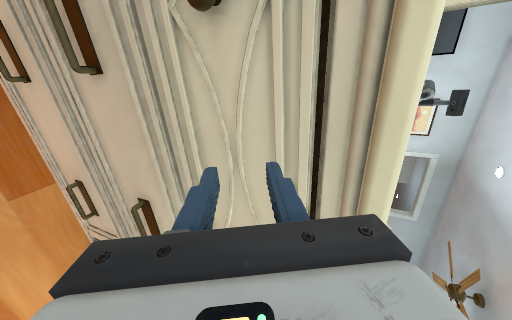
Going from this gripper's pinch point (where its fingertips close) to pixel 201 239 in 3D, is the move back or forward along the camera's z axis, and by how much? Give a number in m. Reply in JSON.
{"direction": "back", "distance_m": 0.093}

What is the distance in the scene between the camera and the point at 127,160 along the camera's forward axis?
0.374m

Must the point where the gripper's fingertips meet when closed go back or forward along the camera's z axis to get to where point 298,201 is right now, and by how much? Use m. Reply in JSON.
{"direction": "back", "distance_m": 0.056}

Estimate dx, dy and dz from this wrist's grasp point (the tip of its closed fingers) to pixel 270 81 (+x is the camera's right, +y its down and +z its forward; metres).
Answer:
(0.026, -0.094, 0.037)

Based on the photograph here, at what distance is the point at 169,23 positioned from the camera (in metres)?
0.215

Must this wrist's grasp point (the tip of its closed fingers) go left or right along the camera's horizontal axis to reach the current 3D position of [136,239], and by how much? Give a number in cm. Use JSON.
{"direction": "left", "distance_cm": 3.4}

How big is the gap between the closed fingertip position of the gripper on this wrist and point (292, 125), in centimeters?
8.5

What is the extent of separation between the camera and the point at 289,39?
17.8cm

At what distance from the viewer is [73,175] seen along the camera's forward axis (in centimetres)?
51.2

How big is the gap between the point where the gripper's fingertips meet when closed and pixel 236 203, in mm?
144

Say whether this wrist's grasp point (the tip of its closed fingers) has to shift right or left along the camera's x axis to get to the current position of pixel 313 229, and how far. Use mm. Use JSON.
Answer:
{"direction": "right", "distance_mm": 33}

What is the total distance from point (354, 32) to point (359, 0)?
2.1 cm

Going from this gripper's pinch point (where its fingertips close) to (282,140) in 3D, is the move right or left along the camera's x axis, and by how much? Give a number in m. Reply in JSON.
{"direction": "right", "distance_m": 0.041}

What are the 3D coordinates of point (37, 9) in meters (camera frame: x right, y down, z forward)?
(-0.338, -0.233, 0.297)

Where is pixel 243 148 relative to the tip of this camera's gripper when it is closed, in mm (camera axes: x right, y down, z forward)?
(-5, -27, 85)

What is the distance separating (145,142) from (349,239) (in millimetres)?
347

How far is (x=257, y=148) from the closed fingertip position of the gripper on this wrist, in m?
0.082

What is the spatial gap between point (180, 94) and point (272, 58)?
130 millimetres

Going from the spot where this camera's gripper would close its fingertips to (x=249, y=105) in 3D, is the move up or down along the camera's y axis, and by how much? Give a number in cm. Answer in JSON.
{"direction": "up", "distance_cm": 7.5}

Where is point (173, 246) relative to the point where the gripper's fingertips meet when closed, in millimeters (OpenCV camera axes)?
(-18, 18, -95)
